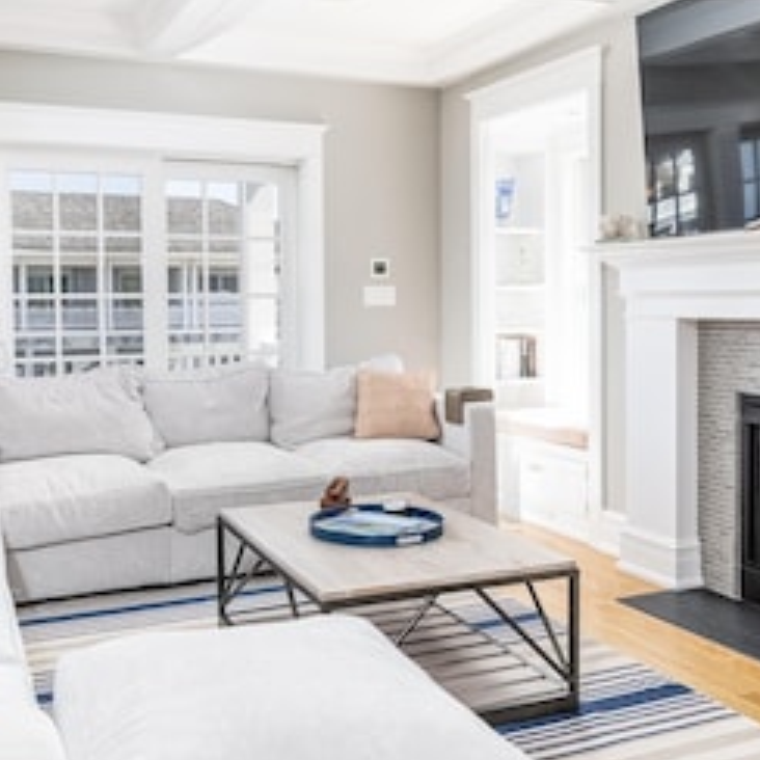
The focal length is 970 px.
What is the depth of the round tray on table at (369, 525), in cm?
289.7
